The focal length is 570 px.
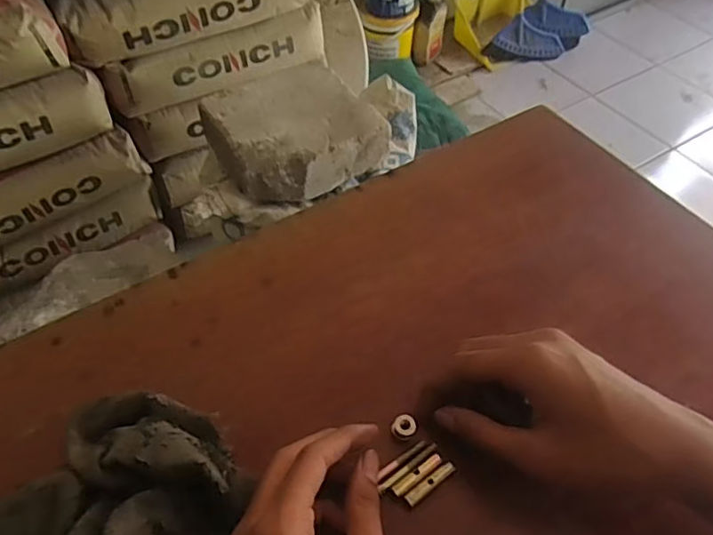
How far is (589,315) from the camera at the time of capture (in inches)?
16.86

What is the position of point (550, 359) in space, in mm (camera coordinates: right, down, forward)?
(104, 49, 308)

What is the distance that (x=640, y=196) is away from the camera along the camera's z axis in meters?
0.498

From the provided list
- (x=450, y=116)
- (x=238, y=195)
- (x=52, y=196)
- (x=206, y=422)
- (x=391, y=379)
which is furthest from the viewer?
(x=450, y=116)

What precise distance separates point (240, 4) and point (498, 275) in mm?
707

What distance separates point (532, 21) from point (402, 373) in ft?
5.926

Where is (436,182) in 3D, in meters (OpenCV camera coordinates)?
(0.070, -0.074, 0.507)

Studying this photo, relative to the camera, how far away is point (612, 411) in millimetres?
294

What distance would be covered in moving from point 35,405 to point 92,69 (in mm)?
713

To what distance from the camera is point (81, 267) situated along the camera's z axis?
0.846m

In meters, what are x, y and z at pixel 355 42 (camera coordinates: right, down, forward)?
(-0.005, -0.517, 1.325)

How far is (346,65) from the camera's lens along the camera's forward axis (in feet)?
4.421

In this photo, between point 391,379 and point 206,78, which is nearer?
point 391,379

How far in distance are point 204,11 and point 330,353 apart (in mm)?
728

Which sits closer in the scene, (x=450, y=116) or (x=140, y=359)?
(x=140, y=359)

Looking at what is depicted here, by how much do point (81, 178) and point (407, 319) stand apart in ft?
2.523

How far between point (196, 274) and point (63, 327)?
102mm

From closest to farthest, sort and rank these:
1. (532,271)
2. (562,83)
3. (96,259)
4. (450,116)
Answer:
(532,271), (96,259), (450,116), (562,83)

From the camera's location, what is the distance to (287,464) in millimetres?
293

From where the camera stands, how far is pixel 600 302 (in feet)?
1.424

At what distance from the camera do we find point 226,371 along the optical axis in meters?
0.381

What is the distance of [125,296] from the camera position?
42.2 centimetres
